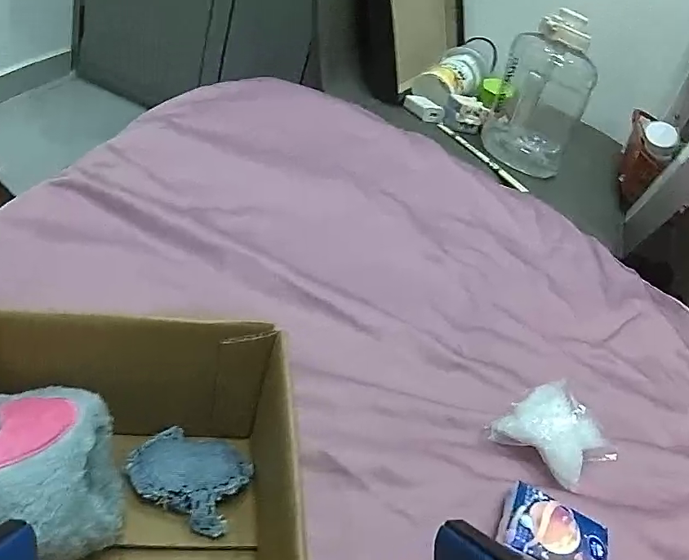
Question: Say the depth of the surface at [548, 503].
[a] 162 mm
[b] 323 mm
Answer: [b] 323 mm

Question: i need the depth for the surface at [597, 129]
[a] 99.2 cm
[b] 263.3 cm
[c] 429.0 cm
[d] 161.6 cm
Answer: [a] 99.2 cm

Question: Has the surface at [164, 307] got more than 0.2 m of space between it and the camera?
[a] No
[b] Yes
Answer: [b] Yes

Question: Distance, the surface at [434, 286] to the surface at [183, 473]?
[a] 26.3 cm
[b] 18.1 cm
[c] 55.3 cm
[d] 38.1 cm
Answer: [a] 26.3 cm

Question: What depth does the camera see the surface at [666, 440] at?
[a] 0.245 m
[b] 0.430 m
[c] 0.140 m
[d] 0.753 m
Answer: [b] 0.430 m

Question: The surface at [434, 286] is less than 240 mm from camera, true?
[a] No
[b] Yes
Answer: [a] No

